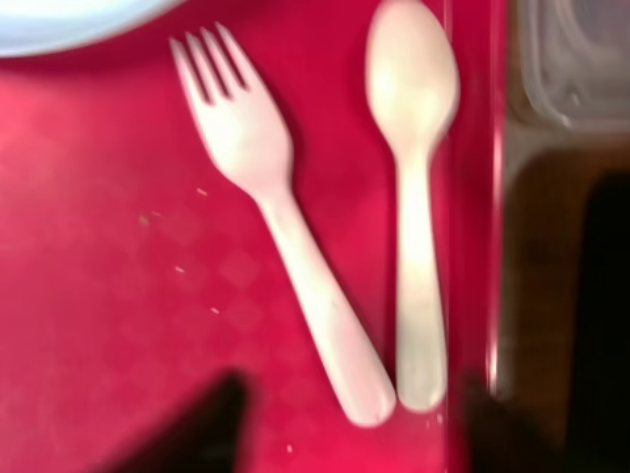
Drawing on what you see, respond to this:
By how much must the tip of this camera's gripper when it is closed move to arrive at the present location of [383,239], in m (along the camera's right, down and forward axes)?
(0.019, -0.033, 0.067)

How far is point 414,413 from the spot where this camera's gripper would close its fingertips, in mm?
98

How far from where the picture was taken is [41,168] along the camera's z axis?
14.2 centimetres

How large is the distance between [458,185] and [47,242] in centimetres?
14.3

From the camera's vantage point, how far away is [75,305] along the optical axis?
15.1cm

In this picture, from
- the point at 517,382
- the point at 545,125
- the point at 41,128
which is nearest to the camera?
the point at 41,128

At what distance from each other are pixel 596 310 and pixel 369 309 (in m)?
0.101

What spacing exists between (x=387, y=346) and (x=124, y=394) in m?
0.099

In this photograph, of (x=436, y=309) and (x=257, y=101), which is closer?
(x=257, y=101)

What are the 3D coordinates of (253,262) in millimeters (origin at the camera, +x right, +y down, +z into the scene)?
(-22, 9, 156)

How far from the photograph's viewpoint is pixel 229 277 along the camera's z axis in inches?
6.15

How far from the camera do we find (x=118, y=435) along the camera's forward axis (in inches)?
6.34

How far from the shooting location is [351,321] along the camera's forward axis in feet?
0.533

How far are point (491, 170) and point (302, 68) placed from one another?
0.076 metres

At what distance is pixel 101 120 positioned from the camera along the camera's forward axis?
14.2 centimetres

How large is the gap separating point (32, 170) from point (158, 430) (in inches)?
3.94

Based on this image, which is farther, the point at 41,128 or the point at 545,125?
the point at 545,125

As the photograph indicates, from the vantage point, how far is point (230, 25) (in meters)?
0.141

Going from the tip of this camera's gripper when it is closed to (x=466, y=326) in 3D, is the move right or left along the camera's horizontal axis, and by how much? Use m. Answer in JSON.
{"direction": "right", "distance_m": 0.054}

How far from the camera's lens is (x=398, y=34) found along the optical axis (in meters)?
0.144

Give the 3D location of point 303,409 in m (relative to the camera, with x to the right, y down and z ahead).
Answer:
(-0.004, 0.069, 0.170)

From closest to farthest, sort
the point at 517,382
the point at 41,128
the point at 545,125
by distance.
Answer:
the point at 41,128 → the point at 545,125 → the point at 517,382

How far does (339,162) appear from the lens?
6.06 inches

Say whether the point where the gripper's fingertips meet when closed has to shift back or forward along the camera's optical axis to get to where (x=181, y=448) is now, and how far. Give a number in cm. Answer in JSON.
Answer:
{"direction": "back", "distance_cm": 3.3}

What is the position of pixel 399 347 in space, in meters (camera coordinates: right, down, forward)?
(0.034, 0.045, 0.168)
